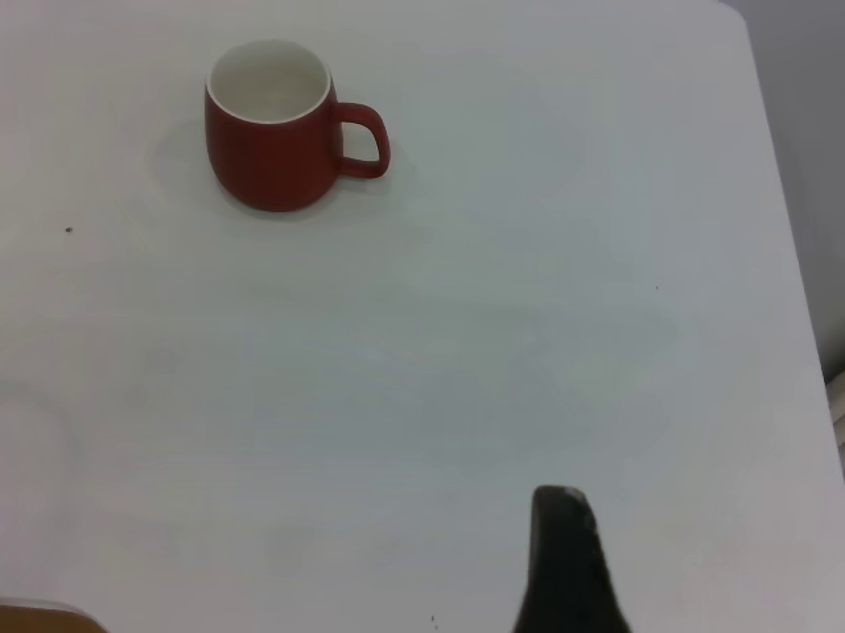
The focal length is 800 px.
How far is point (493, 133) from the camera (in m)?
0.626
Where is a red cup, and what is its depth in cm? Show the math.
Pixel: (251, 158)
Endpoints: (256, 42), (319, 198)
Span in the image = √((319 - 256)² + (198 - 42)²) = 168 px
Physical span ≈ 11.1 cm
Distance from the camera = focal length · physical span / span in the image = 800 · 11.1 / 168 = 52.9 cm
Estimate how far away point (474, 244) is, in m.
0.571
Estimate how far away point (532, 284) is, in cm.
55.6
